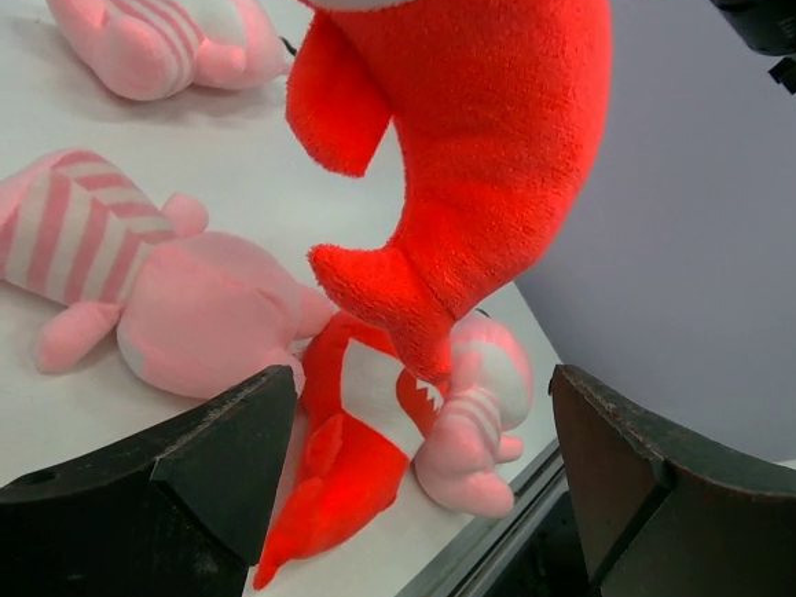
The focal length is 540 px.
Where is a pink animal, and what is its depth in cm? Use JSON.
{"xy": [202, 33], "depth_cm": 42.9}
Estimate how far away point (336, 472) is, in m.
0.333
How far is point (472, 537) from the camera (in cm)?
45.9
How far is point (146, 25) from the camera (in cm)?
38.3
